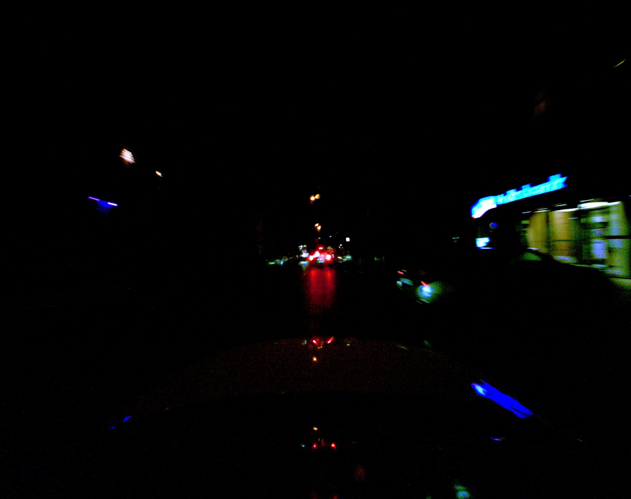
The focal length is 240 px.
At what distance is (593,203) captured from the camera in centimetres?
910

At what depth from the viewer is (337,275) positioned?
15.4m

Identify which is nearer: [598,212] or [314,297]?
[314,297]

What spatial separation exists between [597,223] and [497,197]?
3.90 m

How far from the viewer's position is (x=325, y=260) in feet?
77.5

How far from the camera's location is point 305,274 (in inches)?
602

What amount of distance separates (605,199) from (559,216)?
218cm

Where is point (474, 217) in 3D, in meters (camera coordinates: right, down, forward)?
(10.88, -2.10, 16.57)

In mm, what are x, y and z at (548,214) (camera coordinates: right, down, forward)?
(9982, -1449, 10334)

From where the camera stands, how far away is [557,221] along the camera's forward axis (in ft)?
35.9

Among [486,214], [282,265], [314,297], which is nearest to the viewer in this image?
[314,297]

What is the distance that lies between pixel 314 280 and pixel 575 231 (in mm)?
11024

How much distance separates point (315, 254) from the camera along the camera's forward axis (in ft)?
77.9

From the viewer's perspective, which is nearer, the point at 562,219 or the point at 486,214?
the point at 562,219

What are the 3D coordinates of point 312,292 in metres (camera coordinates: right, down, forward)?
(-0.27, 1.59, 8.63)

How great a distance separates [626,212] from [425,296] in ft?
30.1

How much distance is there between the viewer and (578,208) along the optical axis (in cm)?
914

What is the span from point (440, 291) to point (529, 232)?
31.9 ft

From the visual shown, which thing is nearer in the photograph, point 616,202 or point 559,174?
point 616,202

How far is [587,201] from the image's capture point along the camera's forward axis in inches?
363

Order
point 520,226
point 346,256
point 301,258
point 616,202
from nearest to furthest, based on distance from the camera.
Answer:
1. point 616,202
2. point 520,226
3. point 346,256
4. point 301,258

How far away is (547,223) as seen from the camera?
34.3 feet

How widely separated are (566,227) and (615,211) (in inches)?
91.0
